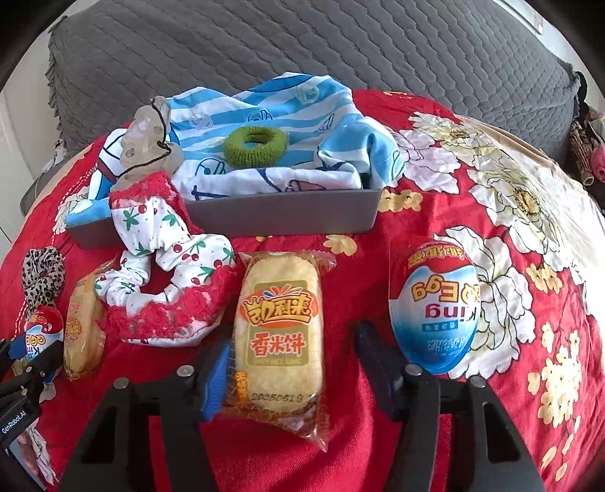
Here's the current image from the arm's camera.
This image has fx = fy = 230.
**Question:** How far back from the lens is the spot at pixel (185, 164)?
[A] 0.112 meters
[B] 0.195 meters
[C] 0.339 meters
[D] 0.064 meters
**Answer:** B

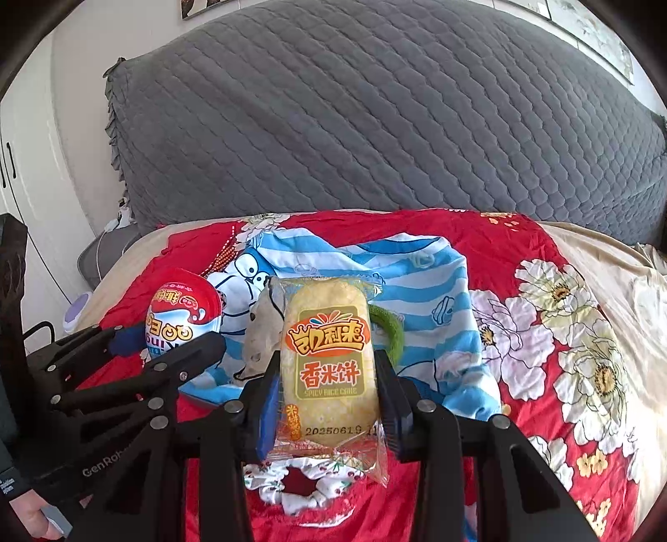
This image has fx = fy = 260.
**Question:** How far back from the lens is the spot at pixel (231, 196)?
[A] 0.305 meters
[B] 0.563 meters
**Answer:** B

